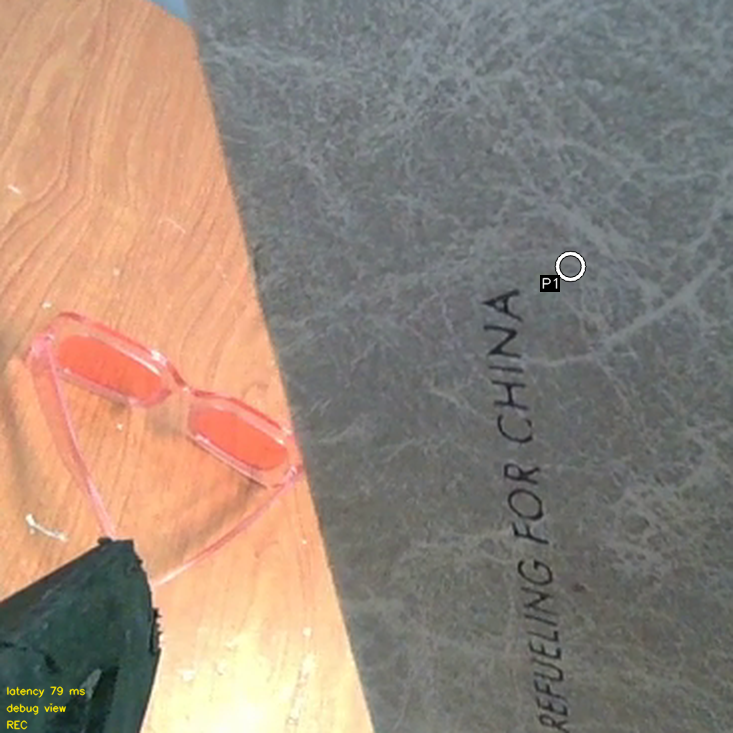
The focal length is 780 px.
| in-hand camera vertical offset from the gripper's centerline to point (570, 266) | 0.043 m up. |
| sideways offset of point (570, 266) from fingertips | 0.009 m to the right. |
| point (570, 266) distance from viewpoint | 0.076 m. |
